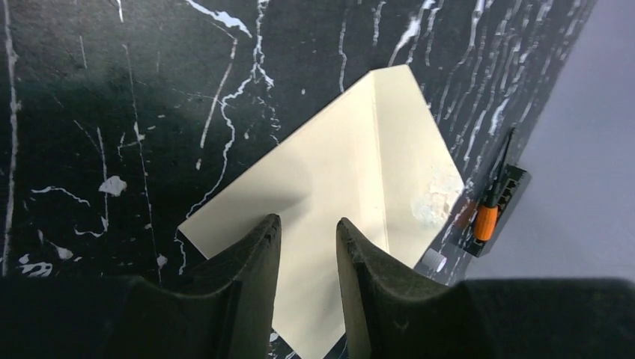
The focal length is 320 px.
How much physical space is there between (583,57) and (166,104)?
622 mm

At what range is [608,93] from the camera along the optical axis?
0.475 meters

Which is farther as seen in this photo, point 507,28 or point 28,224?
point 507,28

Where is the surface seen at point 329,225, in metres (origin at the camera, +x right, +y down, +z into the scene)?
(0.010, 0.025, 0.188)

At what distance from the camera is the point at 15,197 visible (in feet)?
0.255

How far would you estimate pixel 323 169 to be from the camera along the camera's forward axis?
0.529ft

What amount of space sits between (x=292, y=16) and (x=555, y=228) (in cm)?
65.2

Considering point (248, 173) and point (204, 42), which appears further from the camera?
point (248, 173)

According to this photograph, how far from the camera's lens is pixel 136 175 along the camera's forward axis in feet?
0.316

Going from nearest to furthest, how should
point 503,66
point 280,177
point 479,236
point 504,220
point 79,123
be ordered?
point 79,123, point 280,177, point 503,66, point 479,236, point 504,220

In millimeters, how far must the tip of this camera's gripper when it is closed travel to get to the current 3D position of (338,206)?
41

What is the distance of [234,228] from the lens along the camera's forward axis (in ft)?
0.444

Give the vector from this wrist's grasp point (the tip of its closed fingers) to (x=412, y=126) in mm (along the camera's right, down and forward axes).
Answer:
(68, -54, 59)

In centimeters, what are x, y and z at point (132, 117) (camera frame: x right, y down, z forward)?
(-4.9, -1.8, 8.9)

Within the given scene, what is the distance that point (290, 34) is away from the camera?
0.371 feet

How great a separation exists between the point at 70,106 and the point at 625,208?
2.266 ft

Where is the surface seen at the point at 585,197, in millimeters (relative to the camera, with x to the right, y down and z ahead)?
(452, 24, 528)

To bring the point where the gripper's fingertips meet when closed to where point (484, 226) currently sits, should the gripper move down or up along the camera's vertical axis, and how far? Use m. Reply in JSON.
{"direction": "down", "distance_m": 0.048}

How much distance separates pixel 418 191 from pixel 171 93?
216 mm

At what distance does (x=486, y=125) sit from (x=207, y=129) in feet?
1.008

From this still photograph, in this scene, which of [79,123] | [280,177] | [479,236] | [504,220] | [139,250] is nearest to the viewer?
[79,123]

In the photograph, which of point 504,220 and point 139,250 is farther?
point 504,220

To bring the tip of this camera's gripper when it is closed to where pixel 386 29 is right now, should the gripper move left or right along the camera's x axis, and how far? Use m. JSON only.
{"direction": "right", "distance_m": 0.037}

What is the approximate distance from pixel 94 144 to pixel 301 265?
0.421 feet

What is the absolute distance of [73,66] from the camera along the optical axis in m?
0.075

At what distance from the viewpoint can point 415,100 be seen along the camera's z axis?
0.649ft

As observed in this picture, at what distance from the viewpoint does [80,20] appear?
7.2 cm
